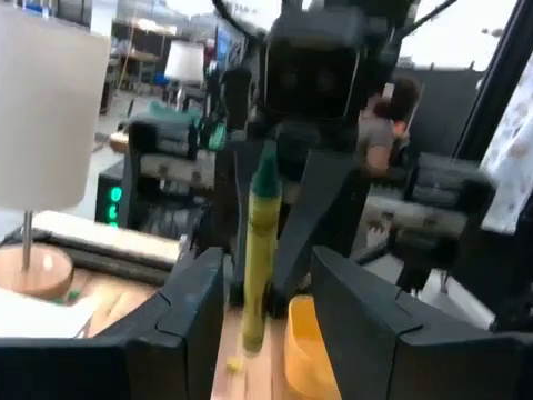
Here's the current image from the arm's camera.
Operator: Aligning with the shaded lamp at <39, 57>. Lateral correction? Vertical correction?
Robot: Move the gripper 9.6 inches left and 2.9 inches up.
Operator: Please estimate how far the shaded lamp at <39, 57> lies ahead of the gripper tips along its pointing axis.
Robot: 14.0 inches ahead.
